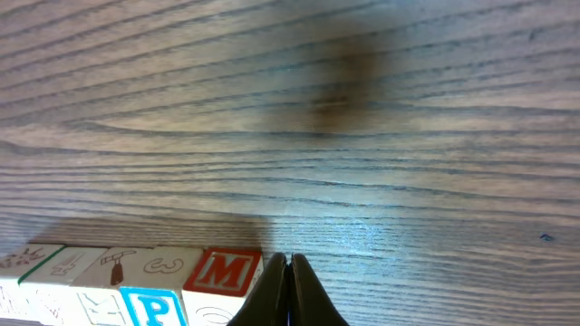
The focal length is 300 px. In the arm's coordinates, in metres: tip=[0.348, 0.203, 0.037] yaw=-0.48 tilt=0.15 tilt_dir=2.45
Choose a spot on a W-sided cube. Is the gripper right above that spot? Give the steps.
W-sided cube: pixel (222, 280)
Where the gripper would land: (302, 200)
Error right in the picture ≈ -0.033 m
Error up in the picture ≈ -0.033 m
Picture right, in the arm's axes = (cos(yaw), sin(yaw)) = (cos(-0.48), sin(-0.48)) = (0.887, -0.462)
Picture up, in the arm's axes = (-sin(yaw), cos(yaw)) = (0.462, 0.887)
Move = error right × picture right + error up × picture up = -0.033 × (0.887, -0.462) + (-0.033) × (0.462, 0.887) = (-0.045, -0.014) m
New position = tip + move = (0.348, 0.203) + (-0.045, -0.014) = (0.303, 0.189) m
Distance to move = √((-0.045)² + (-0.014)²) = 0.047 m
Lined up (within 0.02 m)? 0.047 ≥ 0.02, so no
